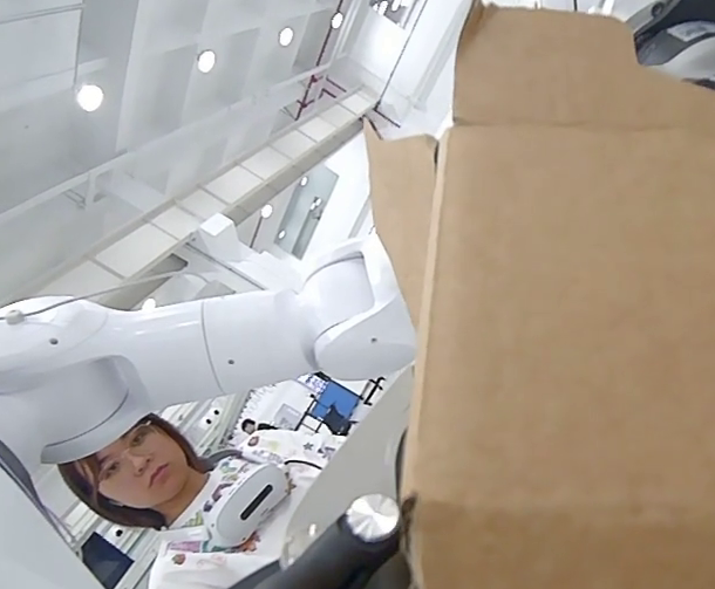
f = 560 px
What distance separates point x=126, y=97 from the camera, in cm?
That's 524.4 centimetres.
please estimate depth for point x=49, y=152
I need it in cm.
It's about 506.7 centimetres away.
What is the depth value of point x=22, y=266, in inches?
Estimated at 205.4 inches.
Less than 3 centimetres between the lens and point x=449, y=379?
no
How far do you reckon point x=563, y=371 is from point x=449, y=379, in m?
Roughly 0.013 metres in a straight line.
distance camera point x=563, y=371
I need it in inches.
Maybe 2.4 inches.
